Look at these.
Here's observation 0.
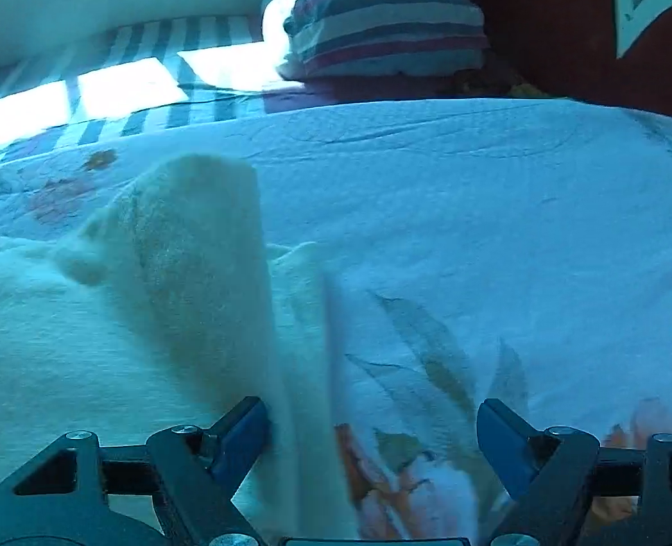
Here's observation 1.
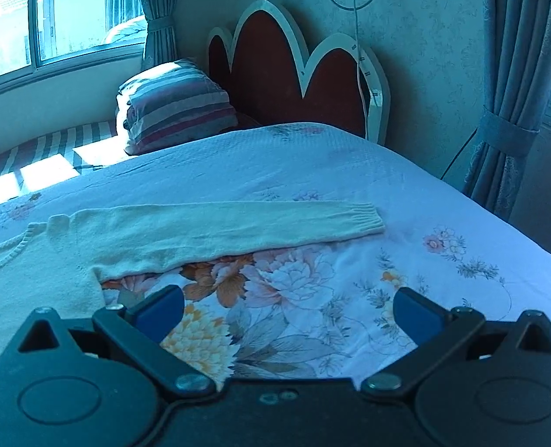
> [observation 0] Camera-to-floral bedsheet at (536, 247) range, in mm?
294 mm
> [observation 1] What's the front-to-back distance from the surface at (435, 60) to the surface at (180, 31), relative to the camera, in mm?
947 mm
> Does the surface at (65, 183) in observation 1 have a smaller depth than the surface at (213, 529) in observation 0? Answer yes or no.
no
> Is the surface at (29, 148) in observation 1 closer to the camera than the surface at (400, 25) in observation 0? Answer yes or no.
no
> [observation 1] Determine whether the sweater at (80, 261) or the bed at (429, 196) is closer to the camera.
the sweater
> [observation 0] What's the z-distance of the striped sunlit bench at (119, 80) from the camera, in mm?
1172 mm
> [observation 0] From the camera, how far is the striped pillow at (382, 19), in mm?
1032 mm
